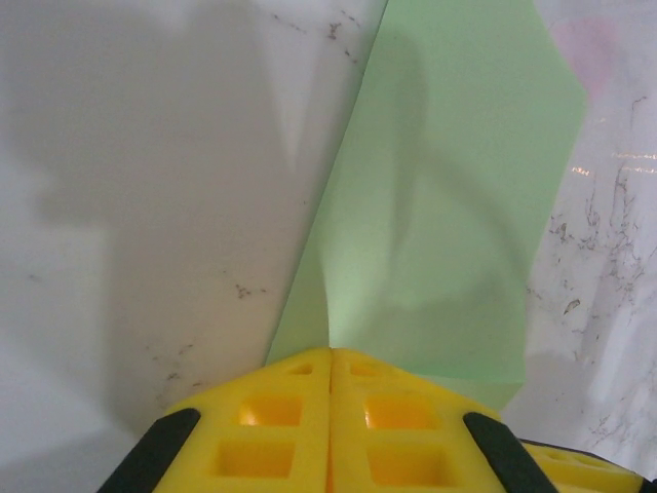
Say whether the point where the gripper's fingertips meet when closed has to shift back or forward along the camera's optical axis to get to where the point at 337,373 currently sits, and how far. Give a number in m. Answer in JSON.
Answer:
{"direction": "back", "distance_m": 0.019}

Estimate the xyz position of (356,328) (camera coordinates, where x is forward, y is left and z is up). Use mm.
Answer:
(95, -7, -20)

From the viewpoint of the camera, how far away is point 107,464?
0.068 m

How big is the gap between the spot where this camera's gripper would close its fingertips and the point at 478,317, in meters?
0.057

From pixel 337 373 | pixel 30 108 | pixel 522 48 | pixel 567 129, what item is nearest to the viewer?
pixel 30 108

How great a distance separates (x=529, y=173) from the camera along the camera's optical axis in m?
0.126

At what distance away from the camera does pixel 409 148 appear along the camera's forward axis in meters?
0.092

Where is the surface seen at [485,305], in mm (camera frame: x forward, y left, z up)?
(128, -50, -19)

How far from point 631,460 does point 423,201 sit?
0.373 m

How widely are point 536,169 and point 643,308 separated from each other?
0.180 m

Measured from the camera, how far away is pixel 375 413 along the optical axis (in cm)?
7.0

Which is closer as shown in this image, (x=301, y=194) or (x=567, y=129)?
(x=301, y=194)

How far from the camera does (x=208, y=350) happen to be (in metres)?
0.074

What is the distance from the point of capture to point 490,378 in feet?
0.465

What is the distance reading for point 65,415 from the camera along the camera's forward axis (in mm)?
62

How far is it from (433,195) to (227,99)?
56 millimetres

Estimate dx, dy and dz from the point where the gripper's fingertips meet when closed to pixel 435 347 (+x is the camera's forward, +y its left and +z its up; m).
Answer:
(0.021, -0.031, 0.000)

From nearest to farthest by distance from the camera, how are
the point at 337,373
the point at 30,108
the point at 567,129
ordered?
the point at 30,108 < the point at 337,373 < the point at 567,129

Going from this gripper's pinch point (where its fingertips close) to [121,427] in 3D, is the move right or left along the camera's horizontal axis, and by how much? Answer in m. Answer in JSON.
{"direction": "left", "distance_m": 0.036}

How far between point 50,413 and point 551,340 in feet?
0.578

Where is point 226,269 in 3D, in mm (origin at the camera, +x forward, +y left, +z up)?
(73, 18, -4)

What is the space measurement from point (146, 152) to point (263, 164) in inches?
0.78

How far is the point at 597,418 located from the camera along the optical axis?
0.240 meters

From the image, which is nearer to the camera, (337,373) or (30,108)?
(30,108)

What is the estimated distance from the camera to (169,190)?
0.064 metres

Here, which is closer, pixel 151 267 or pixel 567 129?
pixel 151 267
